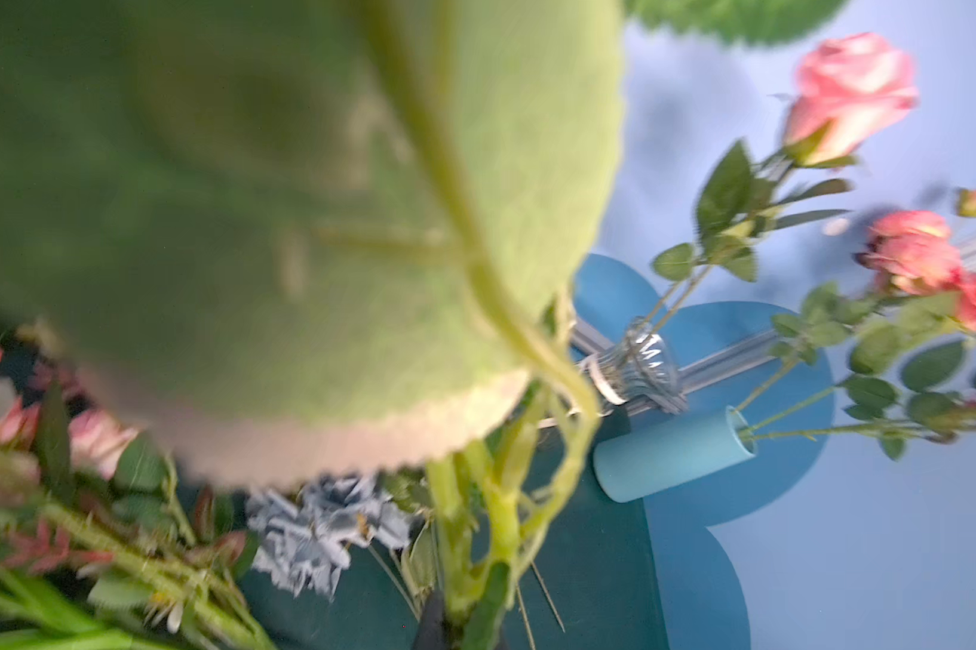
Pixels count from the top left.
**Question:** What's the camera's distance to the teal vase? In inches, please.
**Answer:** 21.4

**Question:** Please, the length of the teal vase? In inches, please.
**Answer:** 8.2

